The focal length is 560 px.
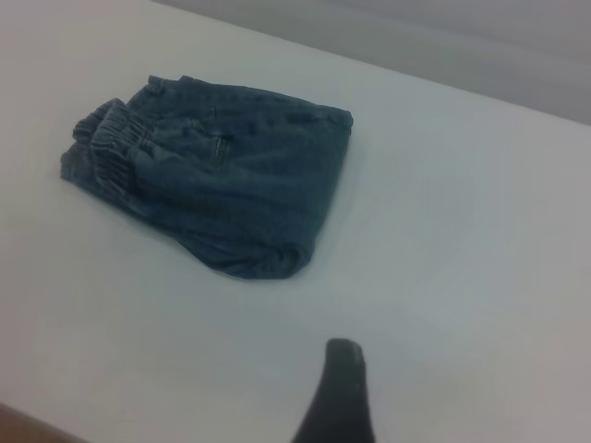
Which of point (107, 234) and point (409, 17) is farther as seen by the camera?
point (409, 17)

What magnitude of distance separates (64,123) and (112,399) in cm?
35.8

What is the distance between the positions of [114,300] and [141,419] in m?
0.118

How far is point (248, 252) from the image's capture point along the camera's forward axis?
0.523 meters

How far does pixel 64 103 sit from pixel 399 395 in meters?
0.519

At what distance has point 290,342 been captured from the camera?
504 mm

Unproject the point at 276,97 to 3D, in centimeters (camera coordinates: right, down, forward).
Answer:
(-1.7, -15.8, 68.3)

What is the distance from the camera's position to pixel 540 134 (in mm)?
708

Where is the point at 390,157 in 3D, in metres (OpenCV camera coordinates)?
(0.117, -0.083, 0.665)

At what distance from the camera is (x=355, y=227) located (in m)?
0.594

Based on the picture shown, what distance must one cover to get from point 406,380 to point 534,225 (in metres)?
0.241

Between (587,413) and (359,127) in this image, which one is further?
(359,127)

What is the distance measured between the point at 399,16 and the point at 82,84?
1.442 ft

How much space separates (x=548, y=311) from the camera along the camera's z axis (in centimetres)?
53.9

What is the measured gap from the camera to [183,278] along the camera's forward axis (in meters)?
0.542

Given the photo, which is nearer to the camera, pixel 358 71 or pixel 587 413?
pixel 587 413

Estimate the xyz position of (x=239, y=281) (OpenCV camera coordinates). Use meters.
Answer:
(-0.050, 0.053, 0.544)

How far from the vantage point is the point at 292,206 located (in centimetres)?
56.5

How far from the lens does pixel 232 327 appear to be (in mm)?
511

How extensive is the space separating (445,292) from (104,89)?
484mm

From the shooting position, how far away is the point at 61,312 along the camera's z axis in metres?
0.511
